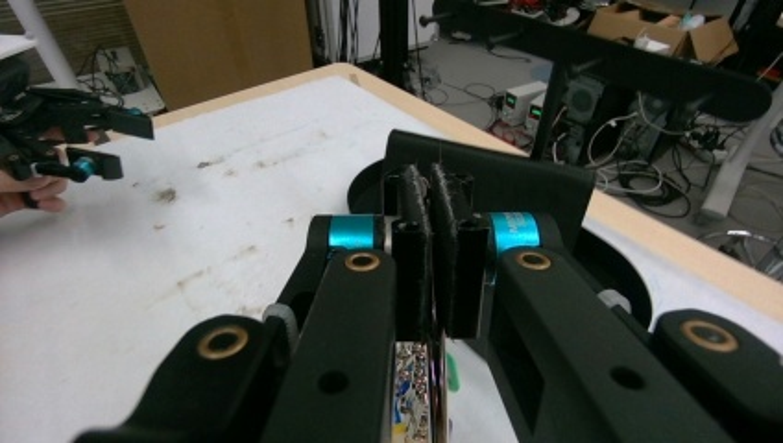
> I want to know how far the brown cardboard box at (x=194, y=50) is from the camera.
Roughly 1705mm
